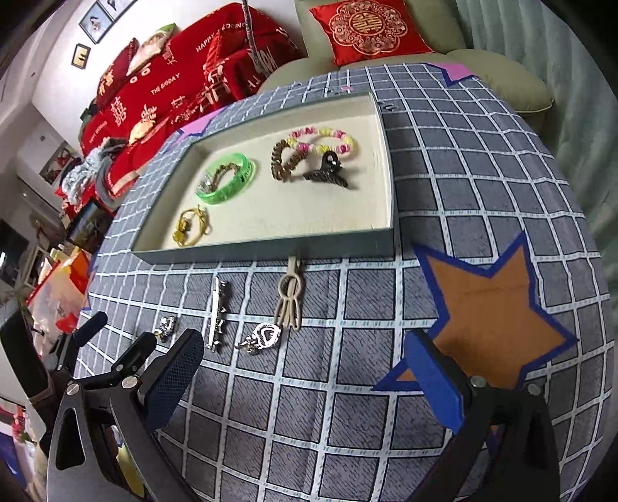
Operator: Check the photo: how much farther is point (275, 337) than point (397, 413)? A rough figure will do. Write numbers in words.
Robot: five centimetres
Operator: Along the viewing direction, how far away is point (393, 434)? A rough figure will do. Write numbers in words.
Robot: eleven centimetres
Operator: From where this photo was taken, how far away is point (420, 432)? A rough figure will do. Write numbers in words.
Robot: ten centimetres
Operator: Tell me how far into the scene point (411, 310) sits, measured from the camera. A rough figure will do. Write numbers in words.
Robot: fourteen centimetres
